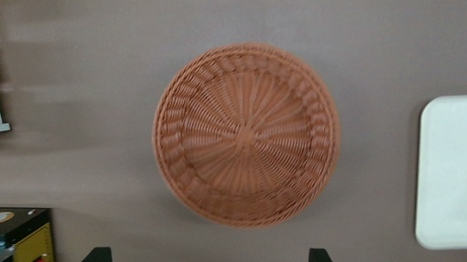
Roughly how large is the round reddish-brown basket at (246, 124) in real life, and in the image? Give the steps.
Physical size: about 29.0 cm
Edges: (153, 134), (339, 134)
Size in pixels = 339 - 153 = 186 px
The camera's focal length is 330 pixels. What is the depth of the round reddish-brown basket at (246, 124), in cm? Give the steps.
Distance = focal length * physical size / size in pixels = 330 * 29.0 / 186 = 51.5 cm
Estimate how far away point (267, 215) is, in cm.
55.1
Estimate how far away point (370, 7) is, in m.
0.53
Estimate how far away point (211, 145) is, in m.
0.57
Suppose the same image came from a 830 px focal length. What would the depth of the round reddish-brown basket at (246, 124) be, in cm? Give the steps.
Distance = focal length * physical size / size in pixels = 830 * 29.0 / 186 = 129.4 cm
